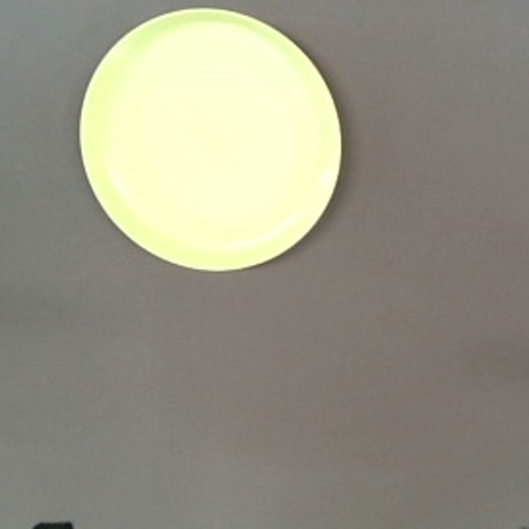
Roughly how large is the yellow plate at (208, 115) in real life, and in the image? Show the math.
Actual size ≈ 18.4 cm
Edge pixels: (211, 10), (211, 268)
Size in pixels = 268 − 10 = 258 px
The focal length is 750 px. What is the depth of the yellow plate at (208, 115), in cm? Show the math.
Depth = focal length × actual size ÷ size in pixels = 750 × 18.4 ÷ 258 = 53.5 cm
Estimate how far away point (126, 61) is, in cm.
52.4
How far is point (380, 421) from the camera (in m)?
0.61
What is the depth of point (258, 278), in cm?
57.9
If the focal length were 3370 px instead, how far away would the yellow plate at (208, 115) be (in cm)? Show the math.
Depth = focal length × actual size ÷ size in pixels = 3370 × 18.4 ÷ 258 = 240.3 cm
